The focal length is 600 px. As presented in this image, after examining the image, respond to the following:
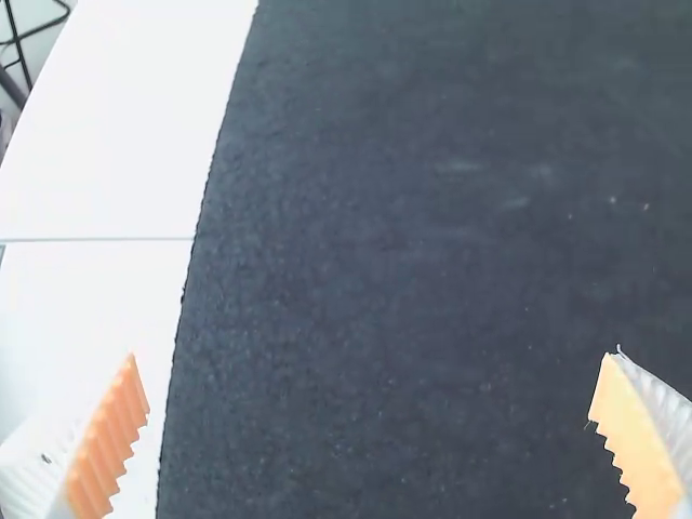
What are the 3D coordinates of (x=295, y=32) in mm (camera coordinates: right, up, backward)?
(-66, 204, -475)

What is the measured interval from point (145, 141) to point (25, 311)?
18.0cm

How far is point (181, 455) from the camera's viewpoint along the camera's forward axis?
343 millimetres

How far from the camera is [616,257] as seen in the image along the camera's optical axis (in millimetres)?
364

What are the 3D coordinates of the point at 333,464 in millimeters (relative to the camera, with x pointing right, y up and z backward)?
(-23, -114, -334)

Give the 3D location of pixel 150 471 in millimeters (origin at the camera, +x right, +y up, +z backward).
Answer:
(-144, -131, -342)

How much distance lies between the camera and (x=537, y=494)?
0.31 m

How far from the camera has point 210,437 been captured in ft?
1.14

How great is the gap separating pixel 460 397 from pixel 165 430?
18.6 cm

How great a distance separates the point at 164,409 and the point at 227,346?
6.2cm

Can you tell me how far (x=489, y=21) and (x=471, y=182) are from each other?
0.17m

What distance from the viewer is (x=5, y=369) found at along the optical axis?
15.38 inches

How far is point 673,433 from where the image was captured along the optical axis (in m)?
0.09

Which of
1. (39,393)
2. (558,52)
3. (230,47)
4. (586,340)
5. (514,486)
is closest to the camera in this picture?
(514,486)

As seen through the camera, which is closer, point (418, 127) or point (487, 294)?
point (487, 294)

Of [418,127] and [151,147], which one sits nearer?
[418,127]

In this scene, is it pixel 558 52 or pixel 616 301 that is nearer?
pixel 616 301

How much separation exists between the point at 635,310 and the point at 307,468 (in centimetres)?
22.6

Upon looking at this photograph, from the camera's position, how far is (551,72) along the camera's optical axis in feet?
1.41

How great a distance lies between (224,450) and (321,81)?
0.28 metres

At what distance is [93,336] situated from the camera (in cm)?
39.6

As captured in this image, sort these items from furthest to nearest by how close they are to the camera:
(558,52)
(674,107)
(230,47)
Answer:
(230,47) > (558,52) > (674,107)

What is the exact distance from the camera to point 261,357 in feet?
1.19
